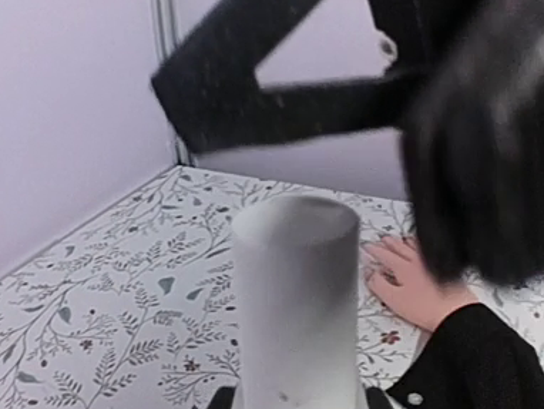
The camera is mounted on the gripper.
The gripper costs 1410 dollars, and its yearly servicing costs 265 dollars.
Is distance camera to pixel (409,376) smaller than 60cm? yep
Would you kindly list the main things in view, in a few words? White cylinder, hand, patterned surface, gripper parts, plain walls
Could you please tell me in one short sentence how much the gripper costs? The gripper costs 1410 dollars.
depth from camera for pixel (133,81) 74.2cm
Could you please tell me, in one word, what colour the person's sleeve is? Black
Depth of the spot at (295,325) from the viewer? 5.3cm
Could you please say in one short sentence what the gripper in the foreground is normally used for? It is normally used for grasping and holding objects.
